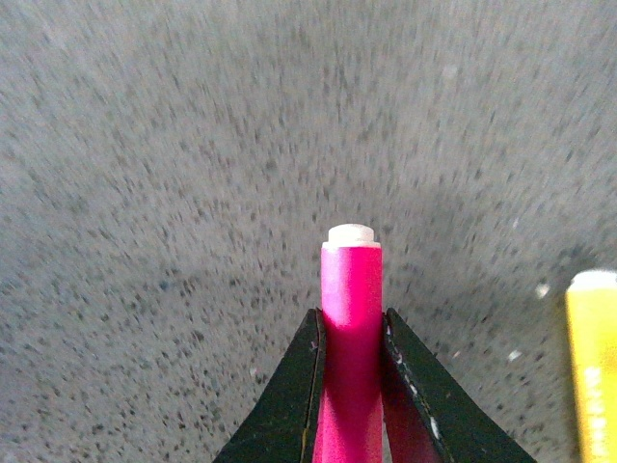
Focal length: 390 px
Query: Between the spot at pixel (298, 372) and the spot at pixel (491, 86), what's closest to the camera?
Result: the spot at pixel (298, 372)
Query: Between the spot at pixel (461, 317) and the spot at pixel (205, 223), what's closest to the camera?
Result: the spot at pixel (461, 317)
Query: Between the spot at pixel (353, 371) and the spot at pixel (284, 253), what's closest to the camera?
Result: the spot at pixel (353, 371)
